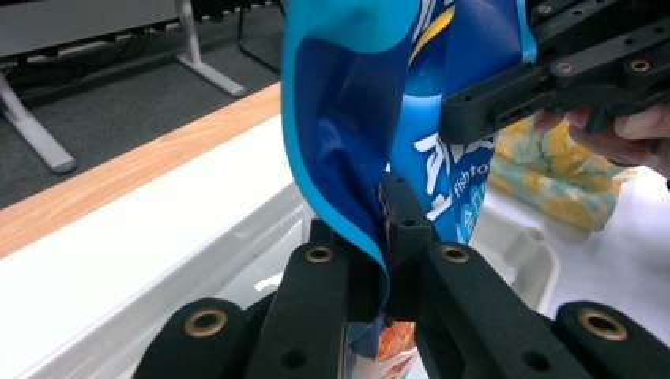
(1) Give the pixel coordinates of any bag. If something is missing from the image, reply 'NOT_FOUND'.
Solution: (348, 158)
(2) How far does the camera sit from the point at (154, 300)? Roughly is fine. Tell me briefly.
Solution: That's 22 centimetres.
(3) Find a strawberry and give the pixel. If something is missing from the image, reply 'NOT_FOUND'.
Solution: NOT_FOUND
